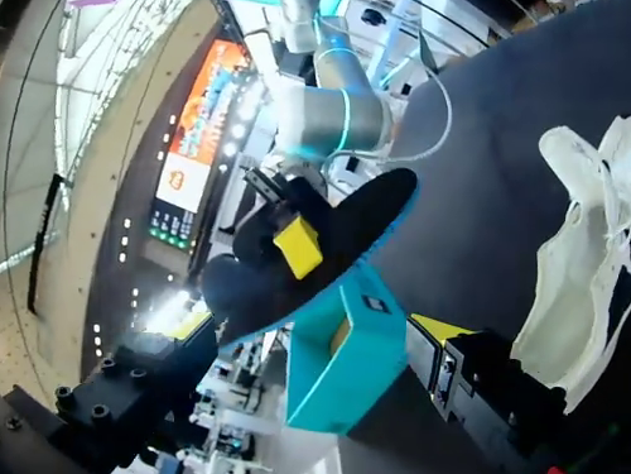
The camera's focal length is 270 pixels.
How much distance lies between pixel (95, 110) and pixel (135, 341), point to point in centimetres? 568 cm
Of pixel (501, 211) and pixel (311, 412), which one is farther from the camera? pixel (311, 412)
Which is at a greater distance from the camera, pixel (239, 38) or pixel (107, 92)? pixel (239, 38)
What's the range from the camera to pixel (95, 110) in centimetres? 329 cm
